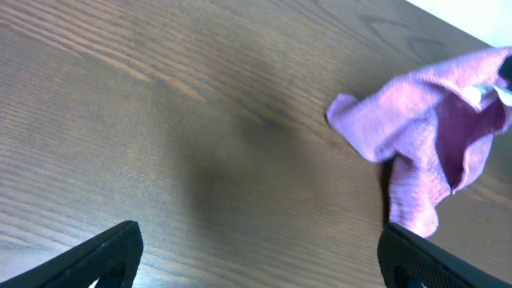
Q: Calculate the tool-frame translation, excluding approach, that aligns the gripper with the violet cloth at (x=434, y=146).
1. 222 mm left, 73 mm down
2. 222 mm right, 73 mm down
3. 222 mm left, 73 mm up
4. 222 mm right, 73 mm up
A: 2
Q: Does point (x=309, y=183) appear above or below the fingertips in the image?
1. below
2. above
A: 2
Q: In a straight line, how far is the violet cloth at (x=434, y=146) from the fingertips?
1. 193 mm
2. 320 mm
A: 2
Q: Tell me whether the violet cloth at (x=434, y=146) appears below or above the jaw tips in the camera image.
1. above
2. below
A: 1
